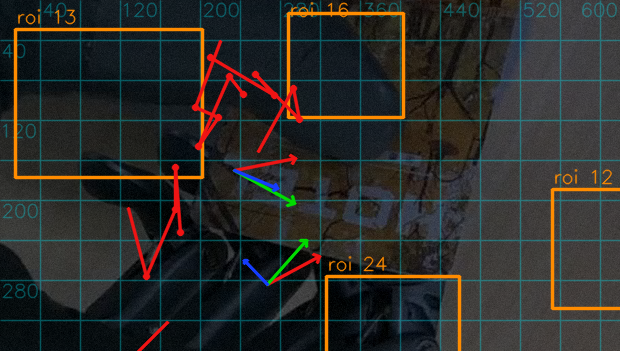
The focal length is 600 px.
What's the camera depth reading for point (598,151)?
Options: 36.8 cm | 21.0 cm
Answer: 21.0 cm
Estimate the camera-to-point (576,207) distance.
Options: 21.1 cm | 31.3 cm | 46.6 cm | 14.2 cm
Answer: 21.1 cm
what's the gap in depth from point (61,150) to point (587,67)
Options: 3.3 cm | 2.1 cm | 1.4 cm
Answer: 3.3 cm
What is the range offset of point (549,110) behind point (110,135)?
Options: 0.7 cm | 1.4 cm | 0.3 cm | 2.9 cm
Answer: 2.9 cm
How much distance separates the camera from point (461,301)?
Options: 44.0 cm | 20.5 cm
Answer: 20.5 cm
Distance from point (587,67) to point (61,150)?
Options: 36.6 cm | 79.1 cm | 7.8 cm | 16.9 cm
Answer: 16.9 cm
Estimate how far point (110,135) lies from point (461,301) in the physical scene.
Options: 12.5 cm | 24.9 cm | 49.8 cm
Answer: 12.5 cm
